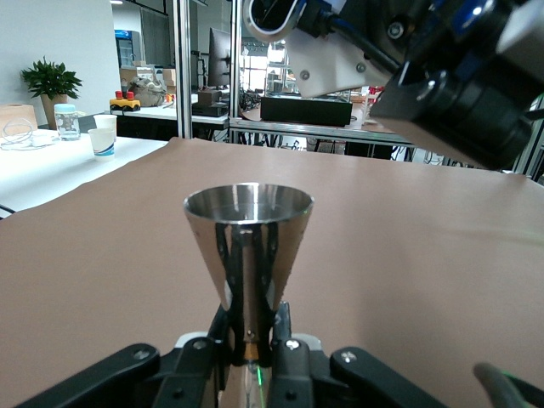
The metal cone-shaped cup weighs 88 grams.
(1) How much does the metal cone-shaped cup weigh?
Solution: 88 grams
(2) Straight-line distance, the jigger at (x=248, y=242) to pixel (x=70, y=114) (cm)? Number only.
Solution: 130.0
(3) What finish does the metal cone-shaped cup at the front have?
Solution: Shiny and reflective
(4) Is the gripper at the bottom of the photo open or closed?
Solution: Closed on the metal cup
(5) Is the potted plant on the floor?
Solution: No
